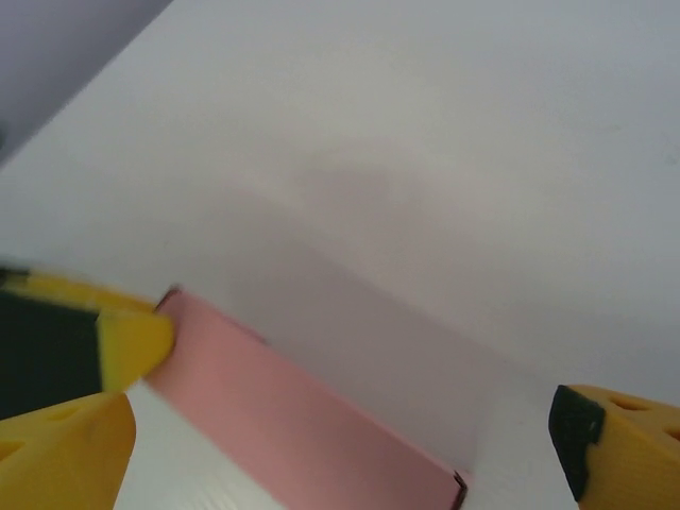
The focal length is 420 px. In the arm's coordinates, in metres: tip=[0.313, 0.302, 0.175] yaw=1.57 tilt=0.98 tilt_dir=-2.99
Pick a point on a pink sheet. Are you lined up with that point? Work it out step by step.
Pink sheet: pixel (320, 456)
Spot straight below the gripper: (384, 436)
Gap right in the picture ~ -0.024 m
Gap up in the picture ~ -0.006 m
Picture right, in the arm's axes = (cos(yaw), sin(yaw)) = (cos(1.57), sin(1.57)) = (0.001, 1.000)
Picture up, in the arm's axes = (-sin(yaw), cos(yaw)) = (-1.000, 0.001)
Move = gap right * picture right + gap up * picture up = -0.024 * (0.001, 1.000) + (-0.006) * (-1.000, 0.001) = (0.006, -0.024) m
New position = tip + move = (0.313, 0.302) + (0.006, -0.024) = (0.319, 0.278) m
Length of the move = sqrt(0.006**2 + (-0.024)**2) = 0.025 m
Lined up (within 0.02 m)? 0.025 >= 0.02, so no
